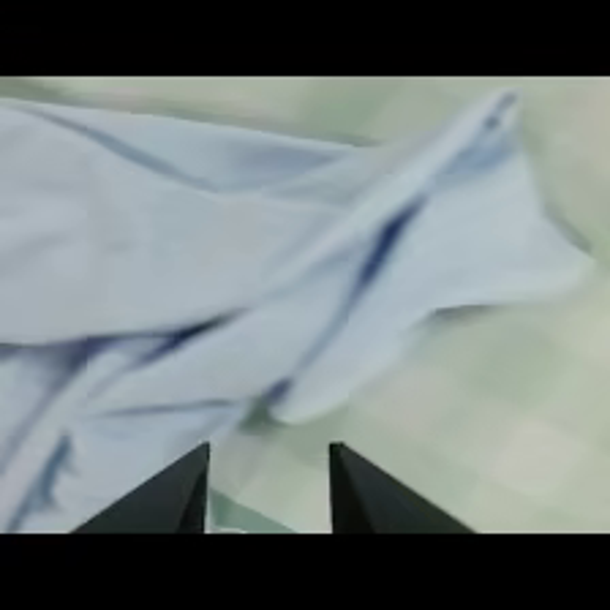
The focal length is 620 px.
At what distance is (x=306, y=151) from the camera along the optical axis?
315 millimetres

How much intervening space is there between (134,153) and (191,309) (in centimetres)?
8.7

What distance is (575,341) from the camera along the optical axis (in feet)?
1.026

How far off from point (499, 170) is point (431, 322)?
81 millimetres

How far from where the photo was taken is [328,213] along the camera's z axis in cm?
31.8

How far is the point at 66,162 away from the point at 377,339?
0.191 meters

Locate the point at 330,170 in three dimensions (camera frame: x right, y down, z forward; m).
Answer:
(0.034, -0.086, 0.315)

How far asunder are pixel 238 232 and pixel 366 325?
0.083 metres

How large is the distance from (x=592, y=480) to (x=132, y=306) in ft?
0.863

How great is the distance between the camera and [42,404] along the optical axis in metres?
0.365

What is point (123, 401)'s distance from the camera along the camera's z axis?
0.356 m

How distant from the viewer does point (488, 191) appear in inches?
12.05

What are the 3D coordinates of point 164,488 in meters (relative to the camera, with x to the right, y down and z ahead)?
(-0.025, 0.037, 0.155)

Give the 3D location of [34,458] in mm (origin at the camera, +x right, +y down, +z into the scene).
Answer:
(-137, 71, 372)

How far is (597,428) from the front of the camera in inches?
12.73

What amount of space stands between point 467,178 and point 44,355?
24.8 centimetres

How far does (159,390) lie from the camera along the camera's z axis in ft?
1.152

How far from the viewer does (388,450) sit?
34.4 cm
